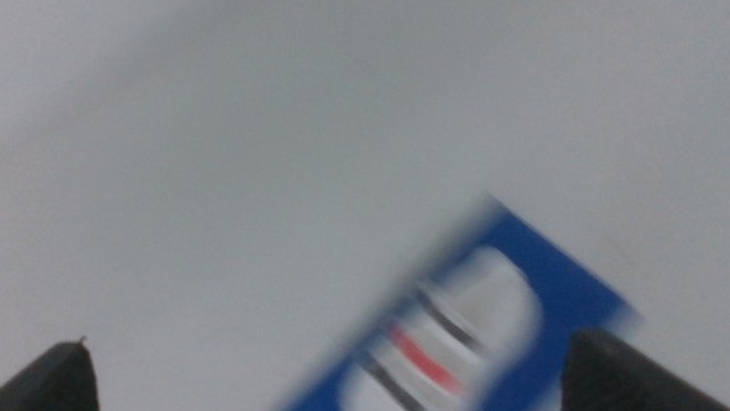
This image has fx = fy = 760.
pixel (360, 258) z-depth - 49.5 cm.
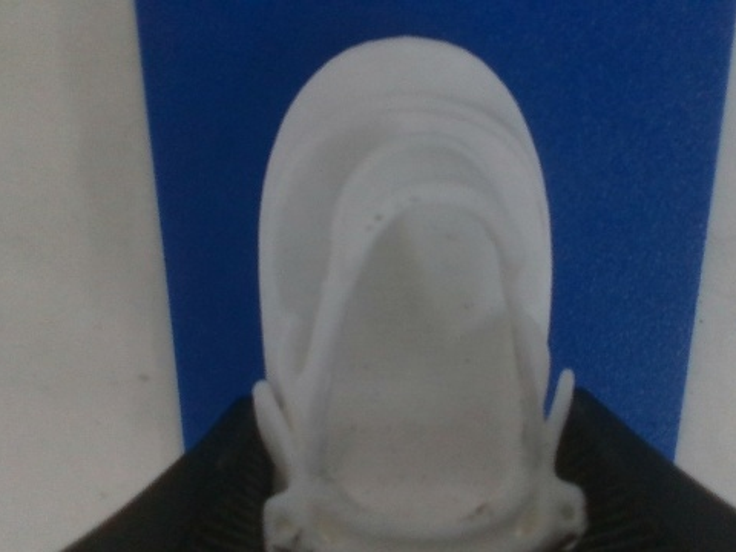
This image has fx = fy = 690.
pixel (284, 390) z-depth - 12.9 cm.
